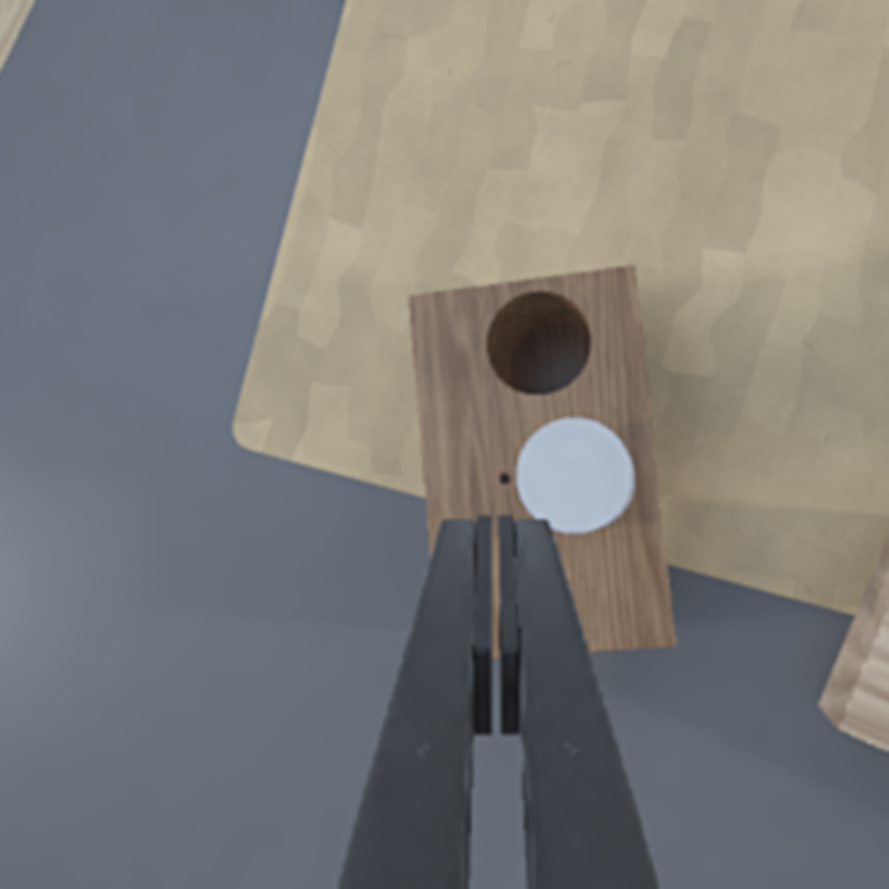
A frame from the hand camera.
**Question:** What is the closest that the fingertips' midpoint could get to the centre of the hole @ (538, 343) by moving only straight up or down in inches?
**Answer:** 2.9 inches

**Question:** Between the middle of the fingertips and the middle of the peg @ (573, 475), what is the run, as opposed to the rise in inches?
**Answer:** 0.7 inches

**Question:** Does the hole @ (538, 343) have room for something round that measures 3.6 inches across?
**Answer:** No

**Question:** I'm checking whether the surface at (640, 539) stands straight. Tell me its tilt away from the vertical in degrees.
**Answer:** 90 degrees

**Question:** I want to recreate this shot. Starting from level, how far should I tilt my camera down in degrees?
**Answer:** 76 degrees

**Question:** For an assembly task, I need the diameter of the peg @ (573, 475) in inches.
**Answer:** 1.5 inches

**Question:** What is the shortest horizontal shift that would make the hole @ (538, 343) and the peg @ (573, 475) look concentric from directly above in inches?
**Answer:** 2.2 inches

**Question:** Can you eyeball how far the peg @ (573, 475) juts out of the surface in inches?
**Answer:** 1.9 inches

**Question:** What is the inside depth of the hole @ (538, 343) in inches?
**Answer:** 2.6 inches

